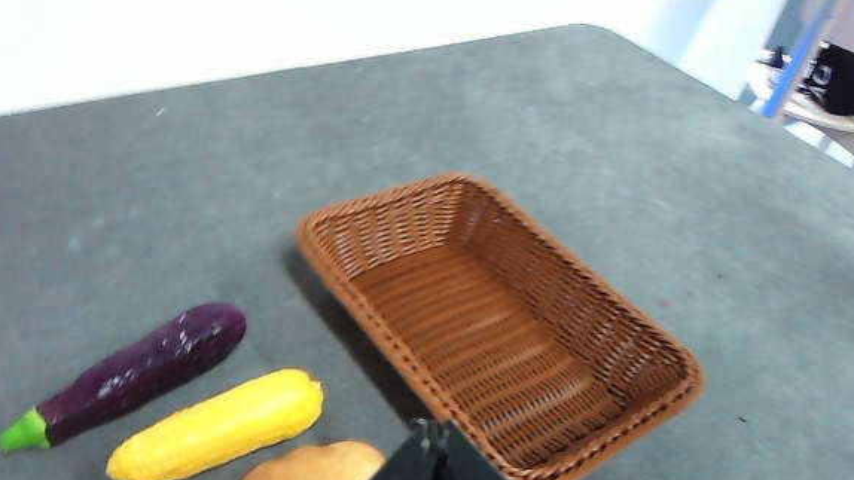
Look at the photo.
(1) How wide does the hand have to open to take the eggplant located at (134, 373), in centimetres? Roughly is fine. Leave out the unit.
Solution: 4
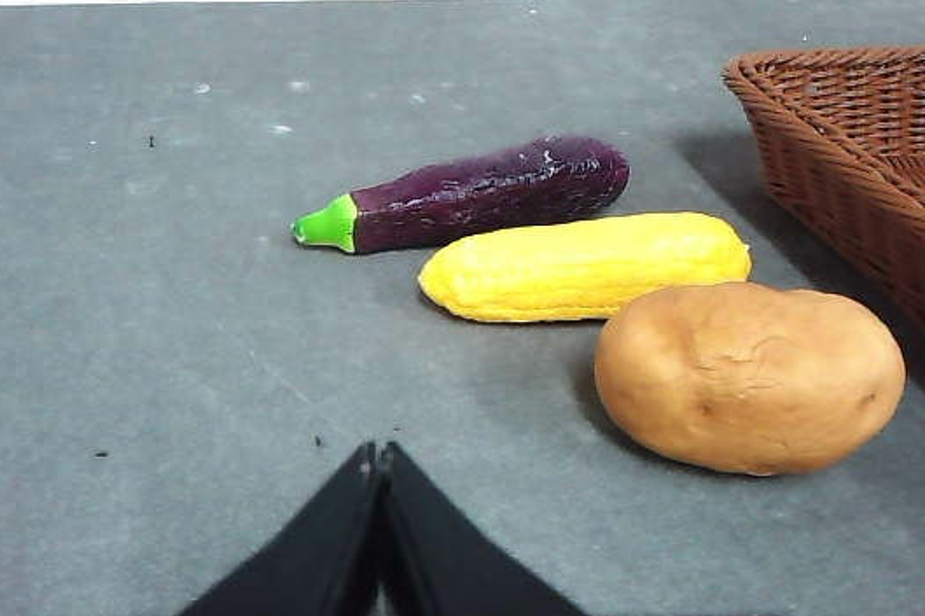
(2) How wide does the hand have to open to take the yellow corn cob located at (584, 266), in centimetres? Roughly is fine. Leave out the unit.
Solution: 4
